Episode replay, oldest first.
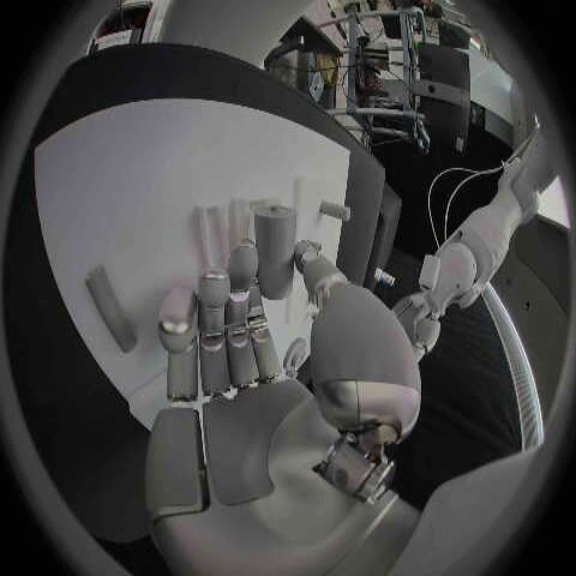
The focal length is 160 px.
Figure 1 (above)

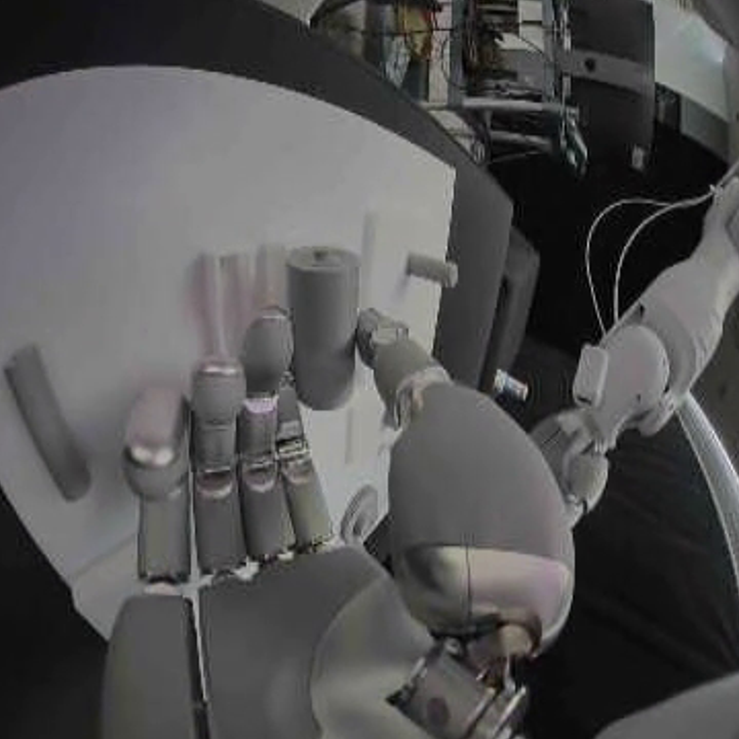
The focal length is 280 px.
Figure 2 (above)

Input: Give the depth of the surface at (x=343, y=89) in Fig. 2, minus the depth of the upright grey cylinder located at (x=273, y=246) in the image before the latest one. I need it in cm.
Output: 2.1 cm.
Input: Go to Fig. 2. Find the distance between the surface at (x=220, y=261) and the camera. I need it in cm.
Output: 11.1 cm.
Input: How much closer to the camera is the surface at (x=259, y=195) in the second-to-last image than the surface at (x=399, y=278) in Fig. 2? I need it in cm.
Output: 8.9 cm.
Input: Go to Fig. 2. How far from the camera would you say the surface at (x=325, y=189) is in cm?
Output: 15.3 cm.
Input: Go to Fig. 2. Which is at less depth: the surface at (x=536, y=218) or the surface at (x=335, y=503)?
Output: The surface at (x=335, y=503).
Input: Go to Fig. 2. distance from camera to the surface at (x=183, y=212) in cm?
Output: 9.4 cm.
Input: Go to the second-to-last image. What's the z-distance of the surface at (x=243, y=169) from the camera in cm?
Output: 12.7 cm.
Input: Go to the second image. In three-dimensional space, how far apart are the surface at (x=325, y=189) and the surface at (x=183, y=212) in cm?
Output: 8.6 cm.
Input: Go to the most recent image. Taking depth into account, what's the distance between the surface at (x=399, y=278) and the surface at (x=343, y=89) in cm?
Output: 13.0 cm.
